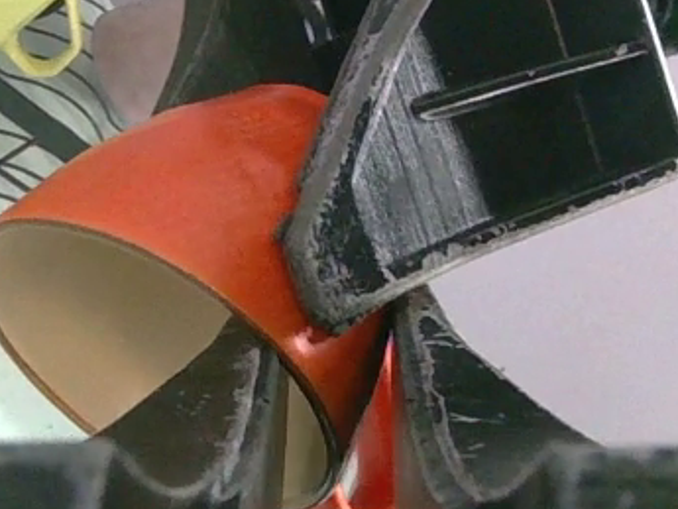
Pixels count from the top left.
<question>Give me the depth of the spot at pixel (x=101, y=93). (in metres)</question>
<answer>The camera is 0.618 metres from the spot at pixel (x=101, y=93).</answer>
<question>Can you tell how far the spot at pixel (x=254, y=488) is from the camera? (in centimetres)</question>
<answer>Roughly 6.0 centimetres.</answer>
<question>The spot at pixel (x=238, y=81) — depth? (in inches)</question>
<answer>Somewhere near 7.3 inches.</answer>
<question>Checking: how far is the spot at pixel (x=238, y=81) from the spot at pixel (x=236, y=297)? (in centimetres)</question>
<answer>About 9.1 centimetres apart.</answer>
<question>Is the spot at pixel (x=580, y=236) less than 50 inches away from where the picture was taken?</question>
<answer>yes</answer>
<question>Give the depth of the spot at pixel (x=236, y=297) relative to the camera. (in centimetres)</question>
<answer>Somewhere near 10.6 centimetres.</answer>
